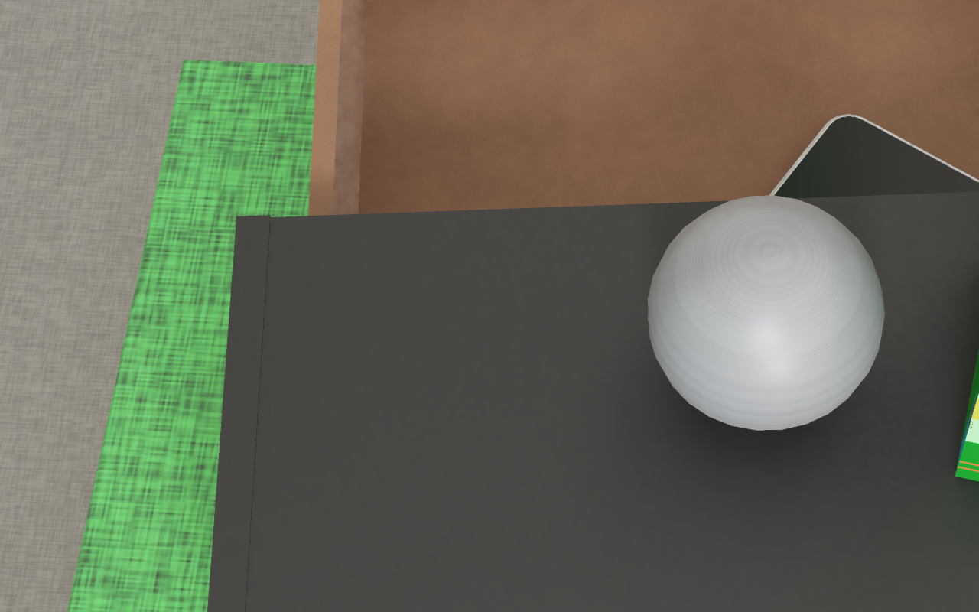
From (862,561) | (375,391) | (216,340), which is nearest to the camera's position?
(862,561)

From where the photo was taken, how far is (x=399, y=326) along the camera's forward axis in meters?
0.640

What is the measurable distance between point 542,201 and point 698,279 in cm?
19.6

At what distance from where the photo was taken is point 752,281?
56.4 cm

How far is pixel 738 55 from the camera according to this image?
2.585ft

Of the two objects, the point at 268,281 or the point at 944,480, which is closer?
the point at 944,480

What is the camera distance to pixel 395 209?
2.508 ft

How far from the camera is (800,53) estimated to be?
30.96 inches

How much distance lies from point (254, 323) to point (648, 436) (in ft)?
0.415

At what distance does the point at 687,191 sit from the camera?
0.759 m

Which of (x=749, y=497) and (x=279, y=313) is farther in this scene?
(x=279, y=313)

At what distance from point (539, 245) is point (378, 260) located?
0.050m

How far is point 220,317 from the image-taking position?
3.528ft

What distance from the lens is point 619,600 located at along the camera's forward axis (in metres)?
0.591

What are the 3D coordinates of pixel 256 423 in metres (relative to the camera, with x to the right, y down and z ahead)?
(-0.070, 0.035, 0.626)

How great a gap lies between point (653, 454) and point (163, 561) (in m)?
0.454

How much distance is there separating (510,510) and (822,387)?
99 mm

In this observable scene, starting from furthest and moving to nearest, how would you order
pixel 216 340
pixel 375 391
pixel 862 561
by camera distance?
1. pixel 216 340
2. pixel 375 391
3. pixel 862 561

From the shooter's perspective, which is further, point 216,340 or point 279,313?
point 216,340

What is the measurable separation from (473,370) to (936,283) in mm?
143

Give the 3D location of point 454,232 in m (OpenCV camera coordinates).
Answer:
(-0.011, -0.023, 0.656)

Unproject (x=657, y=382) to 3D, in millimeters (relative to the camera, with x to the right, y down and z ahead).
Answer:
(50, 23, 624)

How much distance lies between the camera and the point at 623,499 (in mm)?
606
